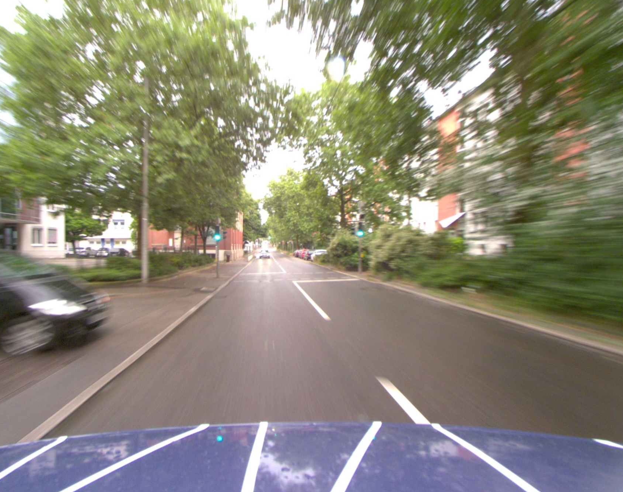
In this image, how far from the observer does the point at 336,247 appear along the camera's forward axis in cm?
2442

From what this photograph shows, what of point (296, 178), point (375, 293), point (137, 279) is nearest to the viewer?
point (375, 293)

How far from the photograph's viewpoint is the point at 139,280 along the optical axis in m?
14.1

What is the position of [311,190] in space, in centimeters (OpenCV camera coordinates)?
(-24, -505, 3092)

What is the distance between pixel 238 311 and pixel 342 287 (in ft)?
19.4

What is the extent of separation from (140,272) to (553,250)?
14.4 metres

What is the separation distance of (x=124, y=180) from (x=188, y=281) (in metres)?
6.12

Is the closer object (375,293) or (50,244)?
(375,293)

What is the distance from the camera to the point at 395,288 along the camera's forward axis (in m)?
12.9

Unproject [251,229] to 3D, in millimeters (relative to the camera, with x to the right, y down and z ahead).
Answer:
(-12388, -3156, 65715)

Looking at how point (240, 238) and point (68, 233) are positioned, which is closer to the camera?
point (68, 233)

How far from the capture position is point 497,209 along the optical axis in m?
8.48

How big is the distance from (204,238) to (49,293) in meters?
31.5

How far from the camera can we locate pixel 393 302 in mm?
10385

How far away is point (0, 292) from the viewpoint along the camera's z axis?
4.24 meters

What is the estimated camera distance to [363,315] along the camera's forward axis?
8.62 m

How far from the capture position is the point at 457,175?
27.2ft

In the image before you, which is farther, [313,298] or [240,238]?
[240,238]

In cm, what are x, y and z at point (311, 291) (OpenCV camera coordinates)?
(-8, 179, 1334)

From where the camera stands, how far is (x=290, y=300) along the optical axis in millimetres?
11051

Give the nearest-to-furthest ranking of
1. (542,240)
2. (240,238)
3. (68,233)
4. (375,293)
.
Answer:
(542,240)
(375,293)
(68,233)
(240,238)

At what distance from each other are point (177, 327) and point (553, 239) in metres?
7.25

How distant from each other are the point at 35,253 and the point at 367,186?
94.6 ft
